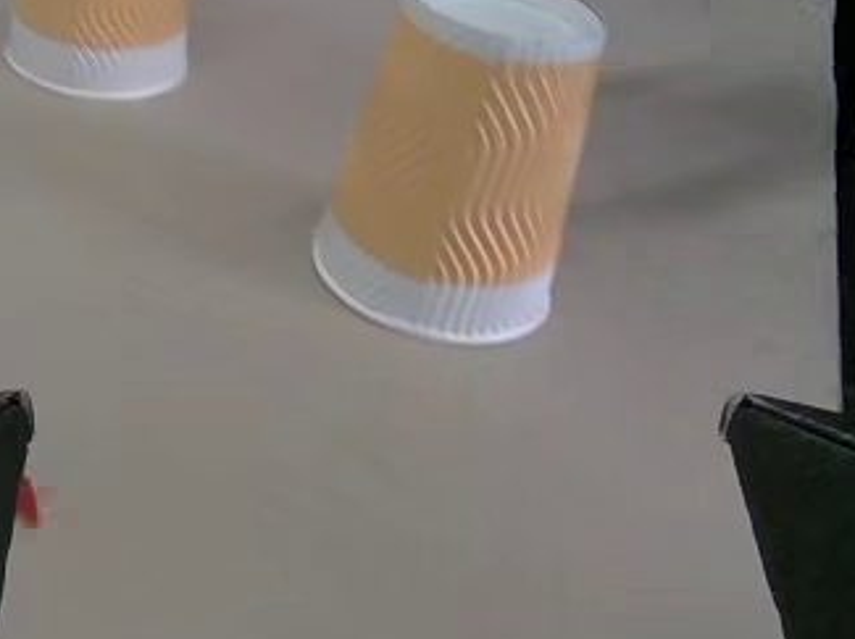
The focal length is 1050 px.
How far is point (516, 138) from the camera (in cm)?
26.8
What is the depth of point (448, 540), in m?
0.232
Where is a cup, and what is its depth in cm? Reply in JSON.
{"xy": [438, 240], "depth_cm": 28.5}
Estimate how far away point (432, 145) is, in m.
0.273
